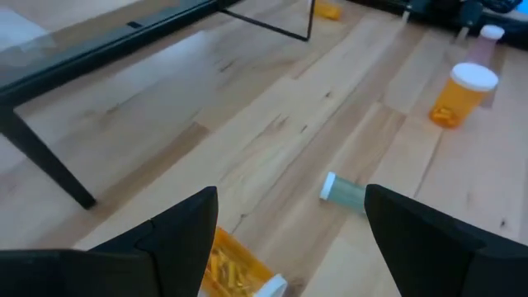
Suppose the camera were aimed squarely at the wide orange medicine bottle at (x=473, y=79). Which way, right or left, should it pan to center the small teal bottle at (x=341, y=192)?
Left
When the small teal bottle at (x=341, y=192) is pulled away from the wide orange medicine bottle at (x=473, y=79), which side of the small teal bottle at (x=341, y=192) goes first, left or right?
Left
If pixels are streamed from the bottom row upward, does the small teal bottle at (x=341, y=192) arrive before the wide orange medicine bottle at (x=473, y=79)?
Yes
